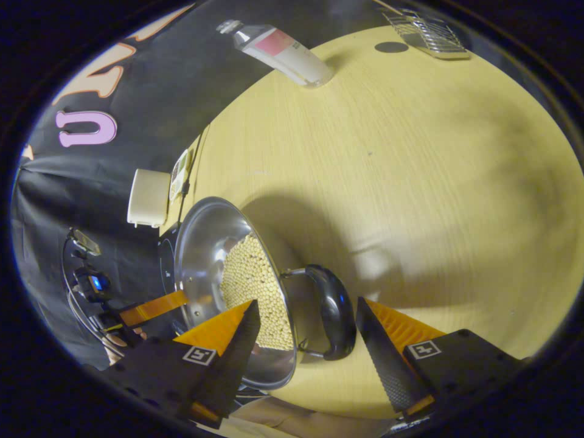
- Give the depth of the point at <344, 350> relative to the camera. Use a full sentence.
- The image puts the point at <344, 350> at a depth of 9.8 cm.
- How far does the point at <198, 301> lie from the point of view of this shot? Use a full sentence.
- Along the camera's viewing axis, the point at <198, 301> is 29.6 cm out.
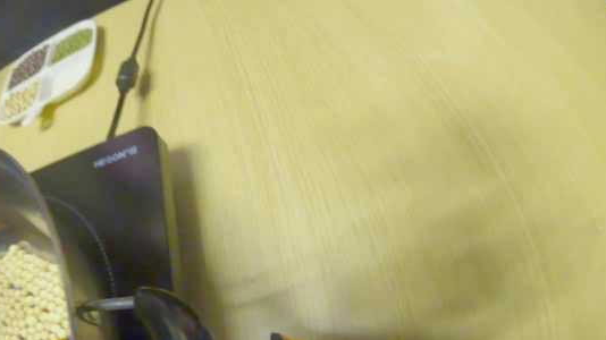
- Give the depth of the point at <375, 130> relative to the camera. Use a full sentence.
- The image puts the point at <375, 130> at a depth of 26.1 cm.
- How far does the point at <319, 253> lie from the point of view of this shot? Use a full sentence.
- Along the camera's viewing axis, the point at <319, 253> is 22.0 cm out.
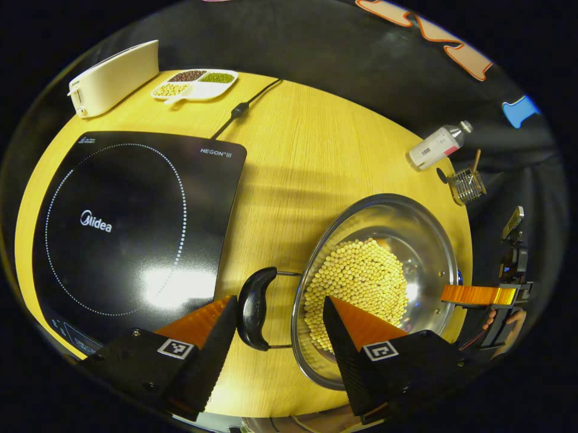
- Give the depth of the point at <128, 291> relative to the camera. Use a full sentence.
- The image puts the point at <128, 291> at a depth of 11.2 cm.
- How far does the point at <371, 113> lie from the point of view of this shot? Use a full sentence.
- Along the camera's viewing axis, the point at <371, 113> is 39.6 cm out.
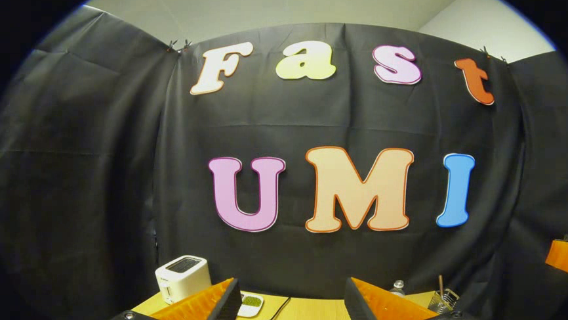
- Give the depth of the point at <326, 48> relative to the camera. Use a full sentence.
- The image puts the point at <326, 48> at a depth of 69.5 cm.
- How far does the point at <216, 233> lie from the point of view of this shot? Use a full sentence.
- Along the camera's viewing axis, the point at <216, 233> is 71.4 cm out.
